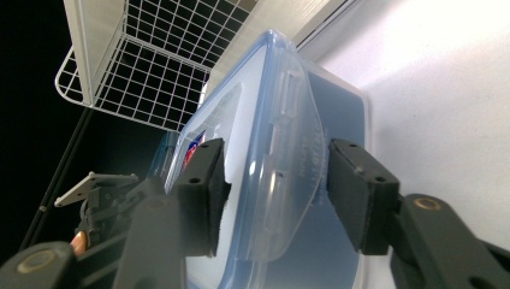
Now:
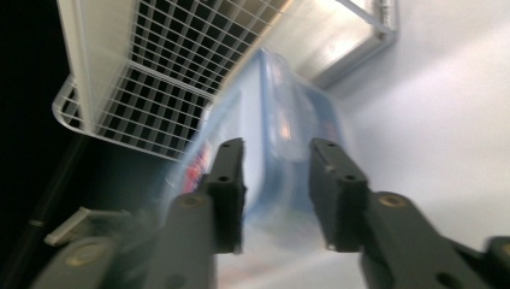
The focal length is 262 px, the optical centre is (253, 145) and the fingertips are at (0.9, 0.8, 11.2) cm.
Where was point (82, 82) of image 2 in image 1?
[80, 55]
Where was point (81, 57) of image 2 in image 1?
[79, 31]
